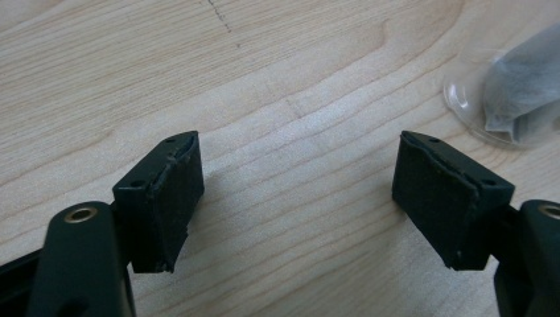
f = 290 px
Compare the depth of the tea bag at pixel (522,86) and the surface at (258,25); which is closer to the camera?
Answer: The tea bag at pixel (522,86)
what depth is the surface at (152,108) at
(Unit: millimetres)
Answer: Approximately 119 mm
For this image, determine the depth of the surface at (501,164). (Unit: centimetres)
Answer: Approximately 11.1 cm
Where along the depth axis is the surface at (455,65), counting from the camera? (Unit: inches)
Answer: Approximately 5.2 in
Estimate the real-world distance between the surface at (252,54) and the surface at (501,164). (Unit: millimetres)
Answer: Approximately 113 mm
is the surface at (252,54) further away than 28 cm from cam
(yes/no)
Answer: No
